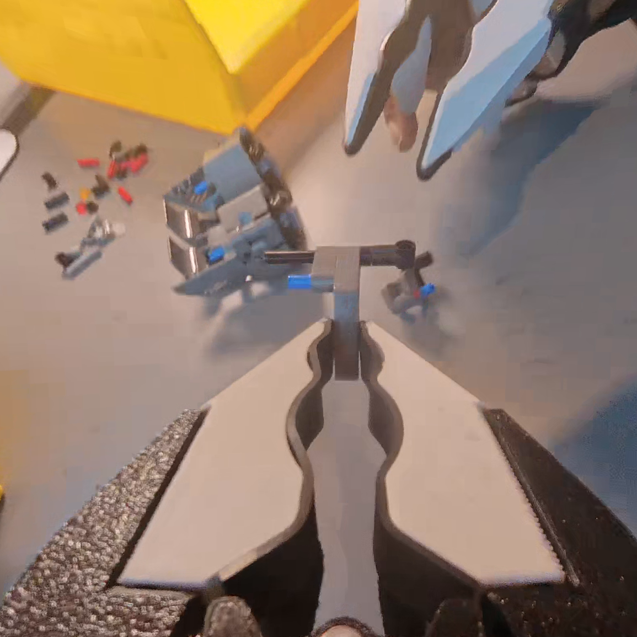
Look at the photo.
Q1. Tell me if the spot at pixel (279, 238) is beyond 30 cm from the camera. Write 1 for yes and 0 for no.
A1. 0

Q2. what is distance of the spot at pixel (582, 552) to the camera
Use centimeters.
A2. 6.1

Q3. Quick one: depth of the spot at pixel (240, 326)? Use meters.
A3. 0.247

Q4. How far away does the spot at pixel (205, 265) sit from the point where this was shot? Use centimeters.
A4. 26.1

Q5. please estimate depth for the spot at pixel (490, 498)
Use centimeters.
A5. 7.1

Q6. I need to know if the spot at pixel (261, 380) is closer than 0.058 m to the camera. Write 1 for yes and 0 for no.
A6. 0

